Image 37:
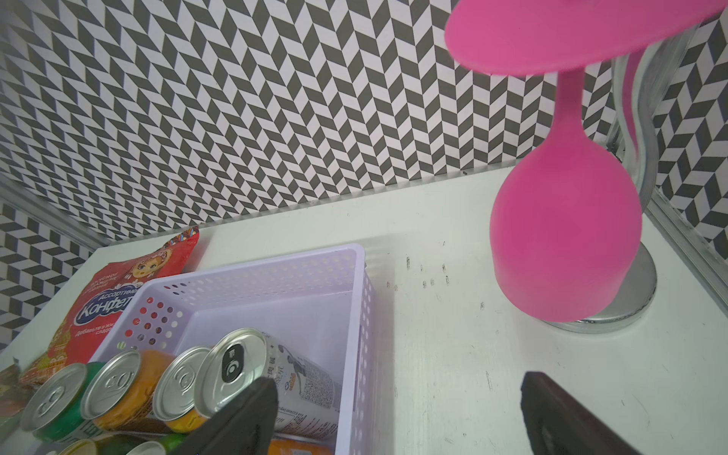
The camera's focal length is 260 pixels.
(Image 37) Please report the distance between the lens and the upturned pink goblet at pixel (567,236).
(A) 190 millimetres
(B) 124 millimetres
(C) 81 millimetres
B
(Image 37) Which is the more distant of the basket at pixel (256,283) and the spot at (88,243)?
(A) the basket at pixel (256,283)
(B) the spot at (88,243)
B
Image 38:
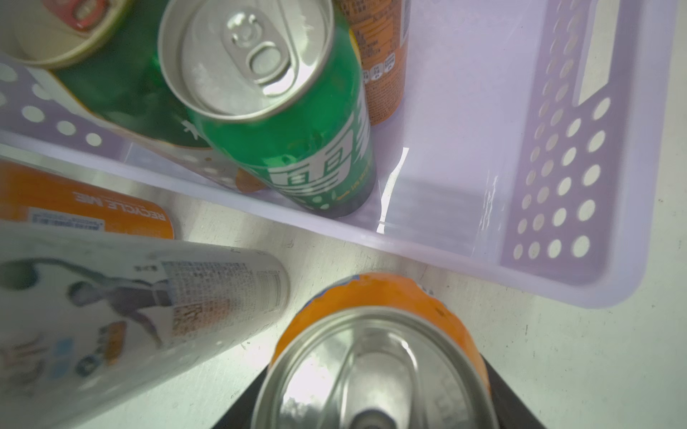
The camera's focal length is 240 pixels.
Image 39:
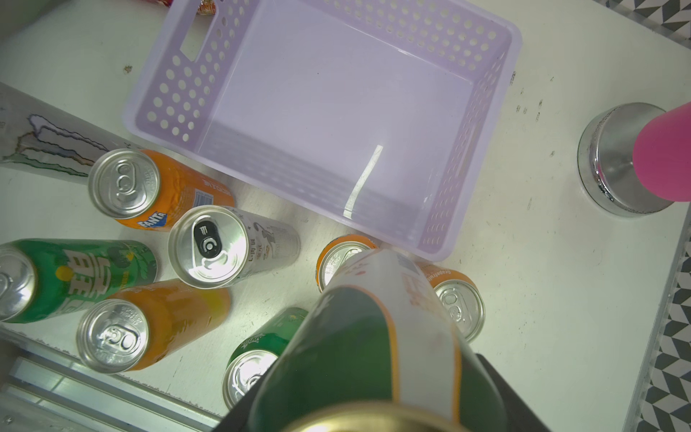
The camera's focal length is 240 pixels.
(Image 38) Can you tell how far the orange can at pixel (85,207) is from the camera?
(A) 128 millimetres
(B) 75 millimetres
A
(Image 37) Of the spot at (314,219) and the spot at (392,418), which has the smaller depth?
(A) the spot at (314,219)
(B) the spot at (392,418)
B
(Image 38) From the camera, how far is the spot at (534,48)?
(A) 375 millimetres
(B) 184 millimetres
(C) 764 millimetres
B
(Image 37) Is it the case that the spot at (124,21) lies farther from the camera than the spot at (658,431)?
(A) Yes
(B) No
A
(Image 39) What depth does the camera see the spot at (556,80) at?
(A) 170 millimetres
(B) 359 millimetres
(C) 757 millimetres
B
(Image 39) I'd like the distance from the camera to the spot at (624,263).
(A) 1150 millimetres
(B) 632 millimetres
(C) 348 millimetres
C
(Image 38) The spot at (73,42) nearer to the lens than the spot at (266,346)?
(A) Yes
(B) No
A
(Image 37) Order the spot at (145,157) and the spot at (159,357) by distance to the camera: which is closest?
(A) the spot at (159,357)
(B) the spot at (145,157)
A
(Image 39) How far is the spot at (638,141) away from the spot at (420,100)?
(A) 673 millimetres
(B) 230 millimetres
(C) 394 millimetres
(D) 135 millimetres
B
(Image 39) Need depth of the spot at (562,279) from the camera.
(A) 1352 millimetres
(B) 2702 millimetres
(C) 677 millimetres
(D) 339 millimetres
D
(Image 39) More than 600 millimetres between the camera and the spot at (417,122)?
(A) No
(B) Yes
A
